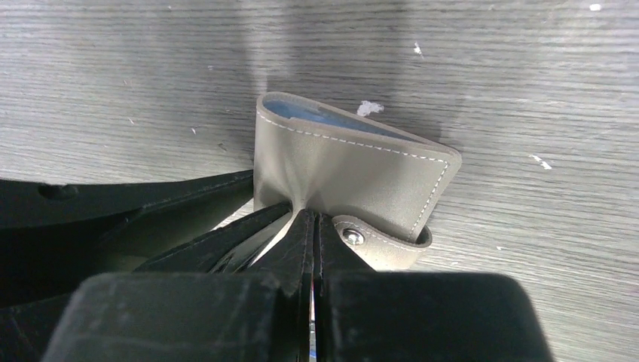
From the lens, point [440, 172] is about twelve centimetres away.
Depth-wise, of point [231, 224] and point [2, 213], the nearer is point [2, 213].
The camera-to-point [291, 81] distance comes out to twelve centimetres.
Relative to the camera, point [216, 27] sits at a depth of twelve centimetres.
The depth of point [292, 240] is eleven centimetres.
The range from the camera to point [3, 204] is eight centimetres.
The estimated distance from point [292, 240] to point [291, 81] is six centimetres.
